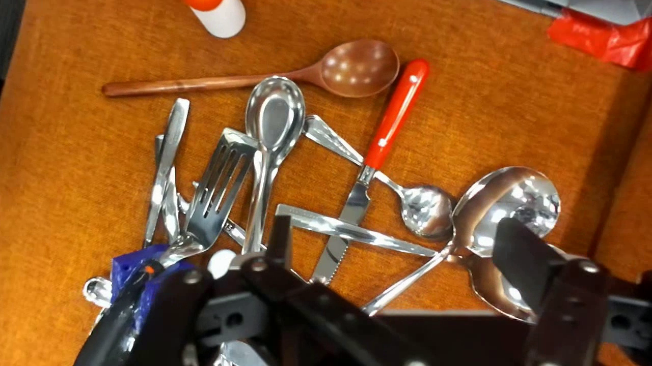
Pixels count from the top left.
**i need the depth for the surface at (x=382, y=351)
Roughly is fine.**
3 in

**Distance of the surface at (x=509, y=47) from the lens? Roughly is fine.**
11 in

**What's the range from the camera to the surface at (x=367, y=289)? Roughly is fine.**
12 in

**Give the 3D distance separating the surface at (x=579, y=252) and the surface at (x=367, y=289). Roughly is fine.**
6 in

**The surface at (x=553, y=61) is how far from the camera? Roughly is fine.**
11 in

